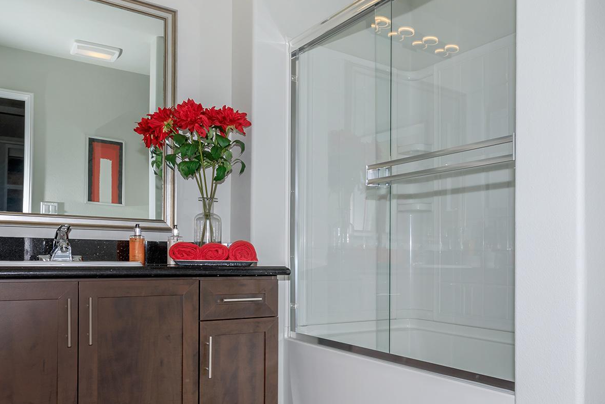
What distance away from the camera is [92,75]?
9.18ft

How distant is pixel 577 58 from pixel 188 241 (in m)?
2.04

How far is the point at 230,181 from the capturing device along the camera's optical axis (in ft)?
10.1

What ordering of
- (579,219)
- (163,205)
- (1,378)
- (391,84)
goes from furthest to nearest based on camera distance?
1. (163,205)
2. (391,84)
3. (1,378)
4. (579,219)

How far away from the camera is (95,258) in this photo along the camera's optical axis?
2.68 meters

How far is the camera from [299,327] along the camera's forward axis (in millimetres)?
2707

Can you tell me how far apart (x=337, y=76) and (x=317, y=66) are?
6.3 inches

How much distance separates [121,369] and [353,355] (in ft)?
2.81

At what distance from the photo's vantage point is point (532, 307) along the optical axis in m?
1.41

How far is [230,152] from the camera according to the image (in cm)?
290

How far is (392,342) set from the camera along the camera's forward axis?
2130 mm

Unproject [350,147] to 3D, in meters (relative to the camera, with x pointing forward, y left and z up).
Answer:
(2.64, -0.23, 0.24)

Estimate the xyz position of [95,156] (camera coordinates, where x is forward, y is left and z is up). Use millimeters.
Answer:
(2743, 878, 180)

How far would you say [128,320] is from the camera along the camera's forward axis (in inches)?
86.6

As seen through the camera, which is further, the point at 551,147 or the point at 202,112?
the point at 202,112

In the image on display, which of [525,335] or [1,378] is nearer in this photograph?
[525,335]

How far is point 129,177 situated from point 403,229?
1.30 meters

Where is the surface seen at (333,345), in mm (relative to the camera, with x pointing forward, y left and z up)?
(2446, -142, -634)

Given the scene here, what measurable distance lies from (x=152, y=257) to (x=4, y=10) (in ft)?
3.74

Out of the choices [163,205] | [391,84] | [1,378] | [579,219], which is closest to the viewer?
[579,219]

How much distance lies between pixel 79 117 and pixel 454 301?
1810 mm

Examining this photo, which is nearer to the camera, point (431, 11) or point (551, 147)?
point (551, 147)

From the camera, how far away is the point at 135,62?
9.53 feet
